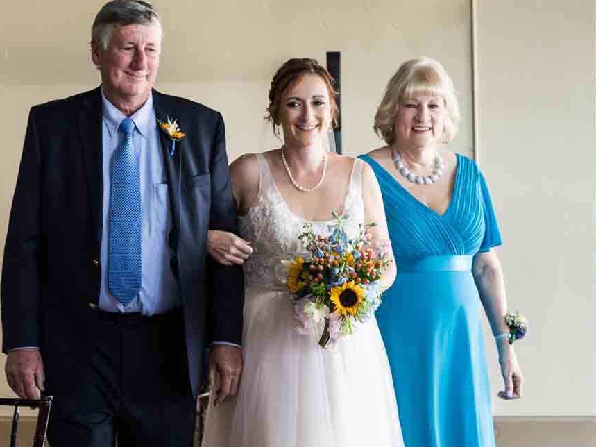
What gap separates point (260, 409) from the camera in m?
3.85

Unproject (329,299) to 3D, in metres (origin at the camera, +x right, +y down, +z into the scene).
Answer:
(0.09, 0.22, 3.76)

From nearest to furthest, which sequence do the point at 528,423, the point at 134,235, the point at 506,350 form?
the point at 134,235
the point at 506,350
the point at 528,423

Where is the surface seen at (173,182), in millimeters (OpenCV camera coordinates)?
(-355, -115, 3800)

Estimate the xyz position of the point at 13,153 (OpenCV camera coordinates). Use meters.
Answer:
(-1.63, -0.40, 7.63)

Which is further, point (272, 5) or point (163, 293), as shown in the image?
point (272, 5)

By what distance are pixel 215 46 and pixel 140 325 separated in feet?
13.1

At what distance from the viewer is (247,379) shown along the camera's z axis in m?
3.91

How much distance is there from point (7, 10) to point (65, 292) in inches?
165

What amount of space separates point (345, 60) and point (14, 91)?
189 cm

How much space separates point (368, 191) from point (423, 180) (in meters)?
0.33

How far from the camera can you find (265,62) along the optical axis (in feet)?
24.7

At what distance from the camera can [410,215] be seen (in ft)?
14.1

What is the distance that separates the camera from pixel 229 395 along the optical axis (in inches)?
154

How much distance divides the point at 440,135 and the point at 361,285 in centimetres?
82

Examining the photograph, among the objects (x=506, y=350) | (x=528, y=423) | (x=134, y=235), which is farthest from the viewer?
(x=528, y=423)

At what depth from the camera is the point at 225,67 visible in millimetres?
7515

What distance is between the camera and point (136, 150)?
3789 mm

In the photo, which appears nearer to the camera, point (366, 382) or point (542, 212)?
point (366, 382)

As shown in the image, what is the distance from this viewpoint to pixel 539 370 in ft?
24.5

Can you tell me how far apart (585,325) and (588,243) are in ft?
1.51

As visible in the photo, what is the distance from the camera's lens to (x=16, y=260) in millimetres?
3736

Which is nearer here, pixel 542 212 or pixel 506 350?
pixel 506 350
